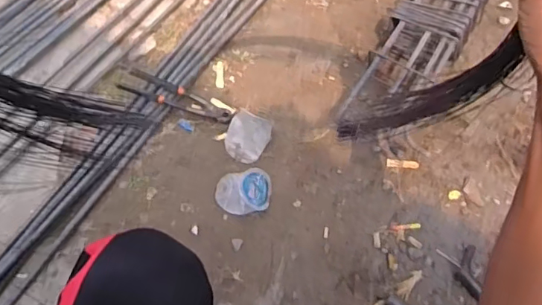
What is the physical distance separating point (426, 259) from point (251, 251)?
302mm

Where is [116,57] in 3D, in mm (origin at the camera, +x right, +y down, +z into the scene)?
(-315, -193, 1056)

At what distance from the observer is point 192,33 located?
3.516ft

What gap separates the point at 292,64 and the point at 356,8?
0.214m

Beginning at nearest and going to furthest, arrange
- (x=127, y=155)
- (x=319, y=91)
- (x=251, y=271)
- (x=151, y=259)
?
1. (x=151, y=259)
2. (x=251, y=271)
3. (x=127, y=155)
4. (x=319, y=91)

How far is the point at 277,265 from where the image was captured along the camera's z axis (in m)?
0.874

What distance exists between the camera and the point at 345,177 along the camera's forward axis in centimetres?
96.2

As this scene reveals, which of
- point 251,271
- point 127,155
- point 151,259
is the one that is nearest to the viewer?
point 151,259

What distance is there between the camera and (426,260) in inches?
35.00

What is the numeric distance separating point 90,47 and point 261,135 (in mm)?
412

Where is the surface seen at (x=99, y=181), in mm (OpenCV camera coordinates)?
(-306, 53, 926)

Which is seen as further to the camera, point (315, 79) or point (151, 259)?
point (315, 79)

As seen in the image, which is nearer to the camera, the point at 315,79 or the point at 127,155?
the point at 127,155

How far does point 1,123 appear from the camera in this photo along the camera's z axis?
479 mm

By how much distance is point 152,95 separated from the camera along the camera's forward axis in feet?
3.286

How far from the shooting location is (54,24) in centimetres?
109.6

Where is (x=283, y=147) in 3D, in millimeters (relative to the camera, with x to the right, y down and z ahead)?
(24, -9, 995)

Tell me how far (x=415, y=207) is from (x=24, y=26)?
0.869m

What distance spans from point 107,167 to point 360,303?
0.502m

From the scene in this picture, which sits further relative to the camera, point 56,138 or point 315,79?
point 315,79

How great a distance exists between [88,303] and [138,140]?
1.835ft

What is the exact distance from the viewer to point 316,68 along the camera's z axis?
3.583 ft

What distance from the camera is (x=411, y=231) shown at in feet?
3.013
